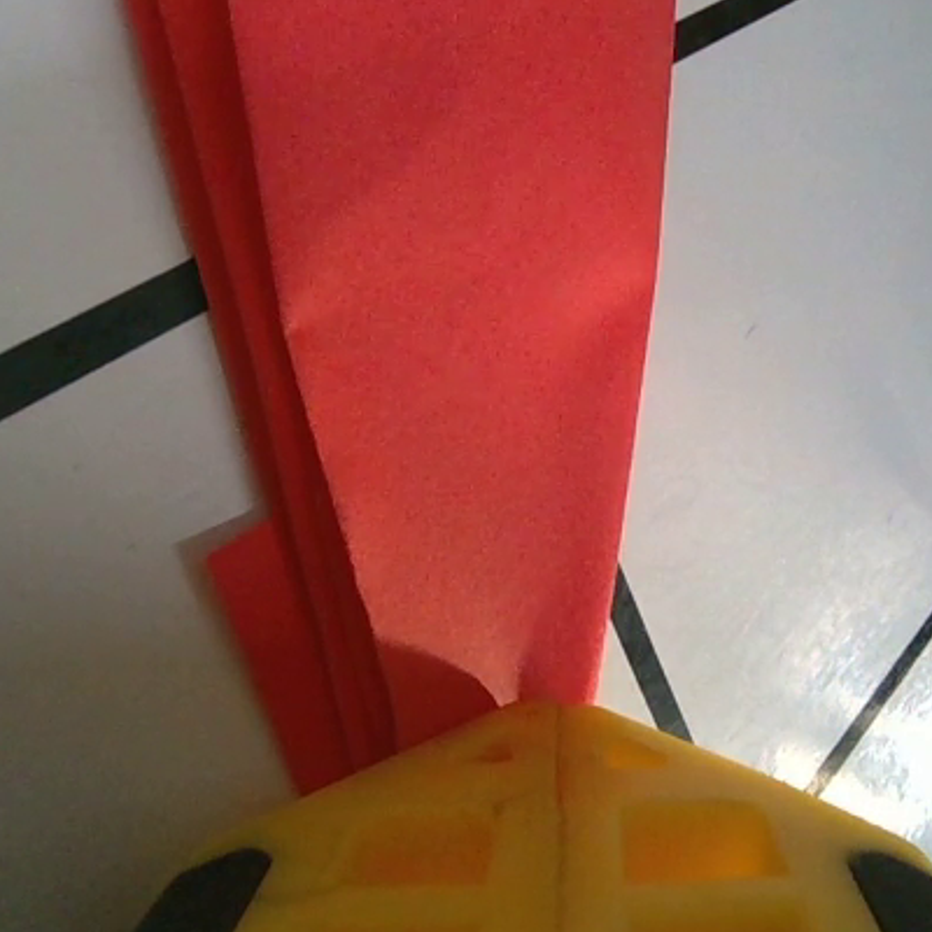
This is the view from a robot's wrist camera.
Along the gripper's pointing direction, how far is the fingertip plane from the folded layers at (467, 252)? [millimetres] A rough figure will do. Tell me briefly.
=> Something like 12 mm.
camera view, up or down, to get the fingers pointed at the folded layers at (467, 252)
Tell me briefly.
=> Move up in the image.
How far across, left or right, is the folded layers at (467, 252) from the jaws? [millimetres] A rough figure will do. Tell me briefly.
=> It's 7 mm left.
